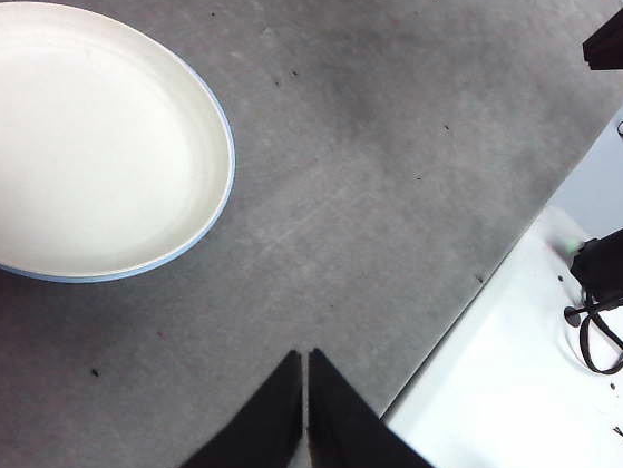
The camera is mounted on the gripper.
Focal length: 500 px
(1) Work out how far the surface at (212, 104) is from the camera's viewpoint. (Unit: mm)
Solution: 364 mm.
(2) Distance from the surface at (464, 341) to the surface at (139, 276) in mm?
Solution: 260 mm.
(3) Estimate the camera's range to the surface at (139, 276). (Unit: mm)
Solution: 333 mm.
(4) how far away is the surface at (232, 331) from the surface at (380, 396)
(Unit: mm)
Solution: 119 mm.
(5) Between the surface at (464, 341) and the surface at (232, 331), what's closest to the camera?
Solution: The surface at (232, 331).
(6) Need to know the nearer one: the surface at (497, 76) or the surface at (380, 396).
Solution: The surface at (380, 396).
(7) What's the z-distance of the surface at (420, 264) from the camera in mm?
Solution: 432 mm.
